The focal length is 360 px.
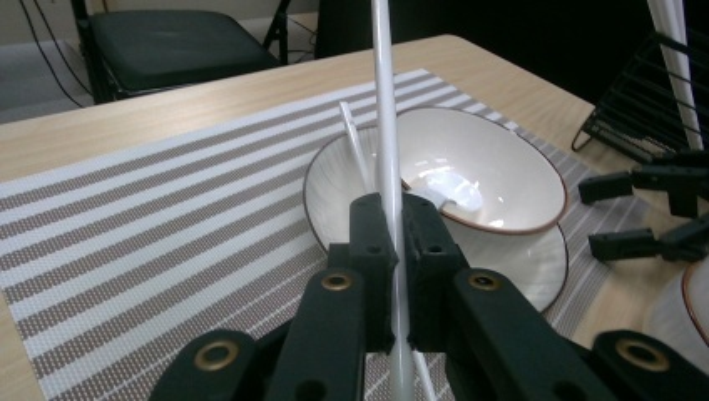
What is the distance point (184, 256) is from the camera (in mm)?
214

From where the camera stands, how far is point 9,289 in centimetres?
18.2

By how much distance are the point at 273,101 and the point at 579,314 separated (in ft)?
1.019

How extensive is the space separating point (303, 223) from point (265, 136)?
10.2cm

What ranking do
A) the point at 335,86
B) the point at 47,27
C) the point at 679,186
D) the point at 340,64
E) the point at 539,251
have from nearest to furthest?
the point at 539,251, the point at 679,186, the point at 335,86, the point at 340,64, the point at 47,27

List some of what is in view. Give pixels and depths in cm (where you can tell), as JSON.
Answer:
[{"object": "white bowl", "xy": [487, 167], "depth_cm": 25.9}, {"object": "black wire rack", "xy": [661, 92]}, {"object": "long white chopstick", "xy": [382, 101]}]

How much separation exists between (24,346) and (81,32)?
72.3 centimetres

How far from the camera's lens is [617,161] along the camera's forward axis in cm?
41.1

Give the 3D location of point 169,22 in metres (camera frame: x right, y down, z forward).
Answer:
(-0.483, -0.464, 0.937)

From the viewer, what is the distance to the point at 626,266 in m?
0.288

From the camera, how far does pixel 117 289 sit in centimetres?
19.2

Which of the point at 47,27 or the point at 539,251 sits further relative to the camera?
the point at 47,27

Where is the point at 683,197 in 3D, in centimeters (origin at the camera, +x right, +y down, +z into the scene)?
(26.8, -0.2, 29.4)

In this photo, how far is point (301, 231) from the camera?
0.246 metres

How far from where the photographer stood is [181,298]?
0.196m

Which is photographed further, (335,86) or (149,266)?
(335,86)

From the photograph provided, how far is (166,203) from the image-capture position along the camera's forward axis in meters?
0.239

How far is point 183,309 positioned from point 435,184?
17.2 cm
